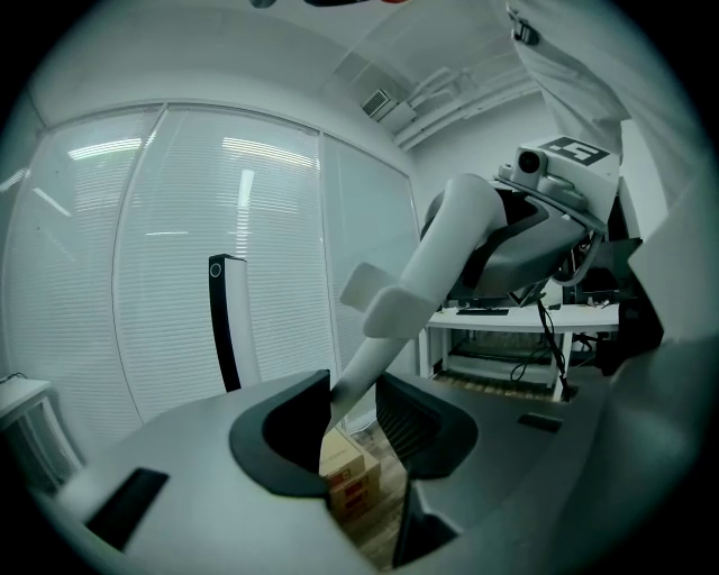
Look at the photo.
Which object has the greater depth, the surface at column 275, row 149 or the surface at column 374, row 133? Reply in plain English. Measured from the camera, the farther of the surface at column 275, row 149 and the surface at column 374, row 133 is the surface at column 374, row 133.
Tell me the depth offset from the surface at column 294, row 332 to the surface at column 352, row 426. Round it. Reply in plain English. From the camera, the surface at column 352, row 426 is more distant than the surface at column 294, row 332 by 17 cm.
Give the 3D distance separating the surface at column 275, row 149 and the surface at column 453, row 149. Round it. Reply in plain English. The actual distance between the surface at column 275, row 149 and the surface at column 453, row 149 is close to 200 cm.
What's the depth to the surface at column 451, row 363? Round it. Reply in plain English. Measured from the camera, the surface at column 451, row 363 is 186 cm away.
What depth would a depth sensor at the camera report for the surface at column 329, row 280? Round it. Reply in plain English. The camera is separated from the surface at column 329, row 280 by 105 cm.
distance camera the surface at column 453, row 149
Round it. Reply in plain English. In camera coordinates, the surface at column 453, row 149 has a depth of 156 cm.
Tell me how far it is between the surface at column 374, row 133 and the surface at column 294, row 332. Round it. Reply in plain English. From the surface at column 374, row 133 to the surface at column 294, row 332 it is 215 cm.
